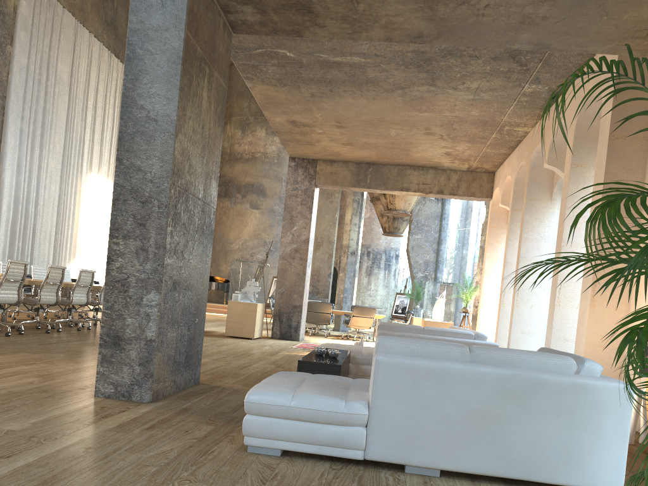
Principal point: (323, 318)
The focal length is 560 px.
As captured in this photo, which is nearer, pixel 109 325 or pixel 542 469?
pixel 542 469

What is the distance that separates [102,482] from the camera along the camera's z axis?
7.90 ft

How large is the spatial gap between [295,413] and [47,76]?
54.7 ft

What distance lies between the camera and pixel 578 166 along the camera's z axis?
6.51m

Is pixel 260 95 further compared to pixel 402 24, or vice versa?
pixel 260 95

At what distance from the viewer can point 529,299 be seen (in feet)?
28.0

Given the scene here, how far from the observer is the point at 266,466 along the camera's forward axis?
287cm

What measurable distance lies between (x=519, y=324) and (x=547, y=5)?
5197 millimetres

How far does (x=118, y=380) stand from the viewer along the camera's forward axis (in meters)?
4.15

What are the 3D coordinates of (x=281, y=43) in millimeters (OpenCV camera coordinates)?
(-503, -3228, 6546)

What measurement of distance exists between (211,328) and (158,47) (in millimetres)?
9325

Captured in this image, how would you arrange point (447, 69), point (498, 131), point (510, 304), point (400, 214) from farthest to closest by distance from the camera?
point (400, 214)
point (510, 304)
point (498, 131)
point (447, 69)

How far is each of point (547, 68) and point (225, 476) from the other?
612 cm

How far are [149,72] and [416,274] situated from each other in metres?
14.4

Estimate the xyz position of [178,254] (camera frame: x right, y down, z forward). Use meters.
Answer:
(-1.14, -0.50, 4.37)

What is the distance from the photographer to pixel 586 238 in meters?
2.21

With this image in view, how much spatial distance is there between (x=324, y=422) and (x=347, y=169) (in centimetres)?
935

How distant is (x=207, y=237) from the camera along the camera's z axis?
5.02 m

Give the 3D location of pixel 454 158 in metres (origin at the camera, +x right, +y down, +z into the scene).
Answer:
(2.47, -3.04, 10.58)

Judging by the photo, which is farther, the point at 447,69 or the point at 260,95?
the point at 260,95

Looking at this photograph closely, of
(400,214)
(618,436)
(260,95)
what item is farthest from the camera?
(400,214)

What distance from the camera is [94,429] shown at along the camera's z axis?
128 inches

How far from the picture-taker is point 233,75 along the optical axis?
85.3 feet
